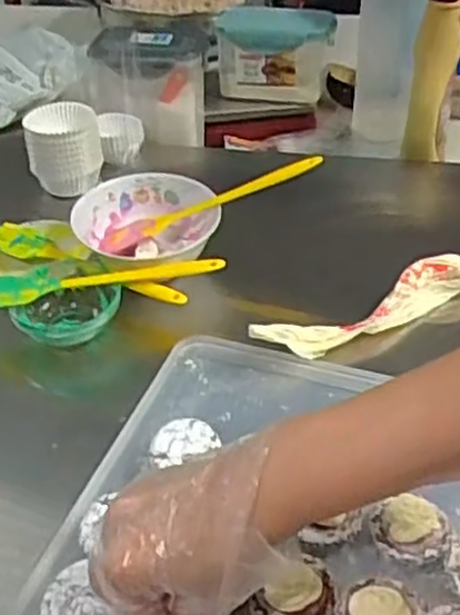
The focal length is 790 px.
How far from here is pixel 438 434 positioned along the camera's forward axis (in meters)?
0.35

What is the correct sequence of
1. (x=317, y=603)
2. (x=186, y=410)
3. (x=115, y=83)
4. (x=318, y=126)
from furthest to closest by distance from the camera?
(x=318, y=126) > (x=115, y=83) > (x=186, y=410) > (x=317, y=603)

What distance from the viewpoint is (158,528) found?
1.189 ft

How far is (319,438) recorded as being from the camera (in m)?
0.36

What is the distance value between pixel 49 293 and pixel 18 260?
89 millimetres

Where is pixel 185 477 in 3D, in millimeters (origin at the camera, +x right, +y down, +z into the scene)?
(-22, 81, 378)

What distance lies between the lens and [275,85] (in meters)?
0.97

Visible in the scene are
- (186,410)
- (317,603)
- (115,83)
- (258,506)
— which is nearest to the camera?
(258,506)

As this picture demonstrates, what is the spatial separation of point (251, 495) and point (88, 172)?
52.3 cm

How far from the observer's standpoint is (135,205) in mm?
739

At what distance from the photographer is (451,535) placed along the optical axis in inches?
18.56

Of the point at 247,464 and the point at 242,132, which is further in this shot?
the point at 242,132

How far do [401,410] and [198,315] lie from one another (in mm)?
395

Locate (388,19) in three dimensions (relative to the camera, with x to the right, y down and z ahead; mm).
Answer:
(199, -361, 983)

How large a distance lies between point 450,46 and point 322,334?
399mm

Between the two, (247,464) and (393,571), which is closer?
(247,464)

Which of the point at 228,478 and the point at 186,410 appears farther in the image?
the point at 186,410

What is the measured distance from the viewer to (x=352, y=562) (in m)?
0.48

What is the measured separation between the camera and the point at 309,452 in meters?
0.35

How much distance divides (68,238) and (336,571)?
39.3cm

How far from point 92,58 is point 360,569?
626 mm

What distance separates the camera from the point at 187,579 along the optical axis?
0.36m

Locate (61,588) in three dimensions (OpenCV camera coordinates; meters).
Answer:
(-0.094, 0.158, 0.446)
